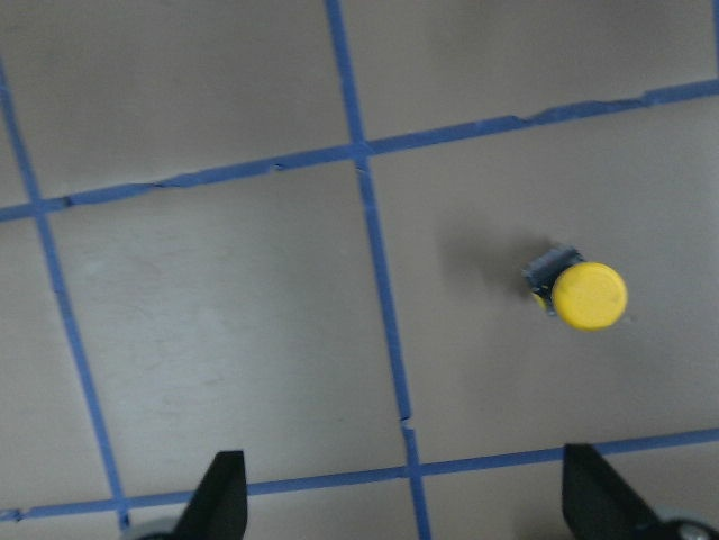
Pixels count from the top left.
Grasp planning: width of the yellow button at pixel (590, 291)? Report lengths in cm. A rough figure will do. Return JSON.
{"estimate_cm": 4}

